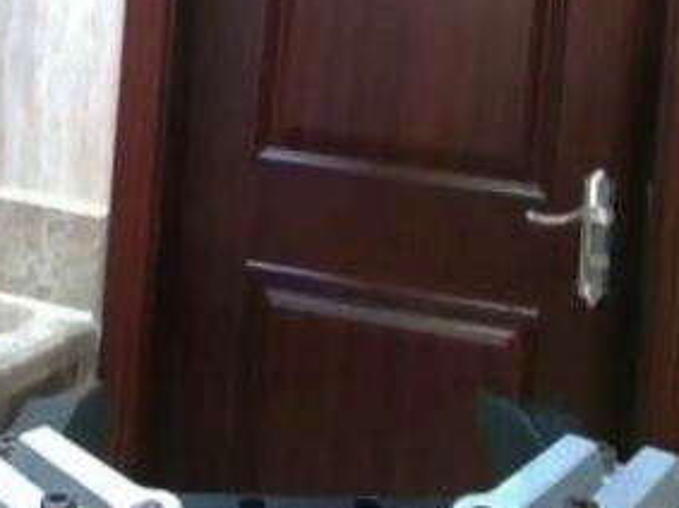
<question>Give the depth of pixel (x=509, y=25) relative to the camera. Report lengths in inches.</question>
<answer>About 46.6 inches from the camera.</answer>
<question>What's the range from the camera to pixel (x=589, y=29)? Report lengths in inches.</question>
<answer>46.2 inches from the camera.</answer>
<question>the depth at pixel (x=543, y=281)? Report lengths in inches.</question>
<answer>Approximately 47.1 inches.</answer>
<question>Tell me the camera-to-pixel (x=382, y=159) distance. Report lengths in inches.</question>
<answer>The camera is 47.6 inches from pixel (x=382, y=159).</answer>
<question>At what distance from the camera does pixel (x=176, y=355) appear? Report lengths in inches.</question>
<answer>It's about 48.9 inches away.</answer>
